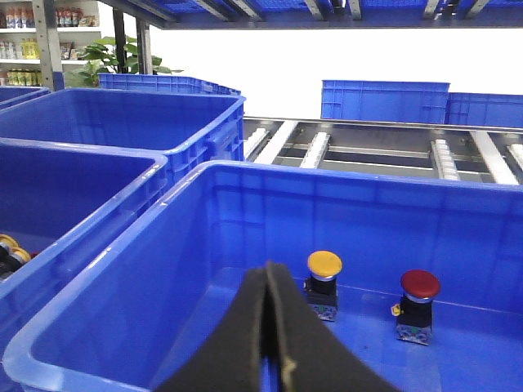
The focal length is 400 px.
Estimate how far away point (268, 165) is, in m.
0.471
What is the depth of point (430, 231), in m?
0.440
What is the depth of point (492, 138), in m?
1.088
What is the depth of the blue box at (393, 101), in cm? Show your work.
Actual size ≈ 34.6 cm
Edge pixels: (322, 99), (446, 103)
Size in the image = √((446 - 322)² + (103 - 99)²) = 124 px
Depth = focal length × actual size / size in the image = 400 × 34.6 / 124 = 111.6 cm
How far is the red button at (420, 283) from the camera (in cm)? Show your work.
Actual size ≈ 3.7 cm
Edge pixels: (401, 283), (440, 283)
Size in the image = 440 - 401 = 39 px
Depth = focal length × actual size / size in the image = 400 × 3.7 / 39 = 37.9 cm
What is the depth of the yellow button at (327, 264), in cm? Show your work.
Actual size ≈ 3.6 cm
Edge pixels: (308, 264), (341, 264)
Size in the image = 341 - 308 = 33 px
Depth = focal length × actual size / size in the image = 400 × 3.6 / 33 = 43.6 cm
